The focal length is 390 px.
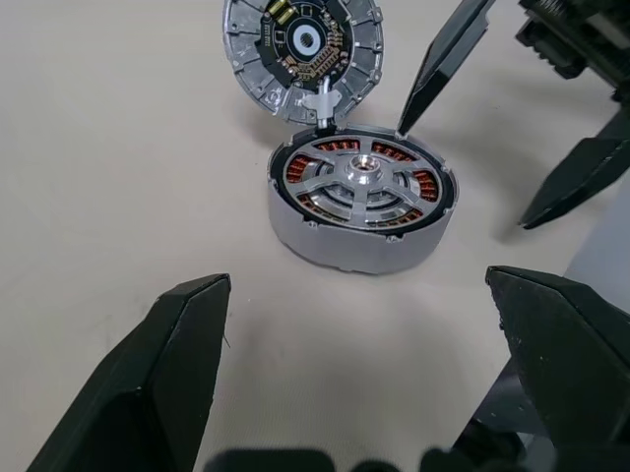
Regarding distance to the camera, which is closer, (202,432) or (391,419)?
(202,432)

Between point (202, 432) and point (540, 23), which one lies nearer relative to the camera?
point (202, 432)

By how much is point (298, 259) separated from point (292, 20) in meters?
0.116

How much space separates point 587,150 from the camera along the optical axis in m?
0.163

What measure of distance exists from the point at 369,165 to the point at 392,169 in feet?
0.036

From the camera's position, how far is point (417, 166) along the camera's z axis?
18.8cm

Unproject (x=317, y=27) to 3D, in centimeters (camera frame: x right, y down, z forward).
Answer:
(0.1, -10.4, 19.1)

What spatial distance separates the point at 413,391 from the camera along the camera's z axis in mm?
141

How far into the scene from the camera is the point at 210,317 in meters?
0.088

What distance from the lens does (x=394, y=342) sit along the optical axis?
15.3cm

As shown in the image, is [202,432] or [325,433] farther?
[325,433]

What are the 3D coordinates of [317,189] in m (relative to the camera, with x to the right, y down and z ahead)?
(0.001, -0.022, 0.176)

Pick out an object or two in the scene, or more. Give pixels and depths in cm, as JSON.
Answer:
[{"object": "housing", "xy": [360, 203], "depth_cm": 17.1}]

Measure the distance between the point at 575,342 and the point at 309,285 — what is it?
0.108 meters

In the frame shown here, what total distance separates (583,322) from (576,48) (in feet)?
0.495

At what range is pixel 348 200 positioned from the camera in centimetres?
17.3

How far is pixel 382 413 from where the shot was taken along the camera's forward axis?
0.441 feet

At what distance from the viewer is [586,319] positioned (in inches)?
2.72
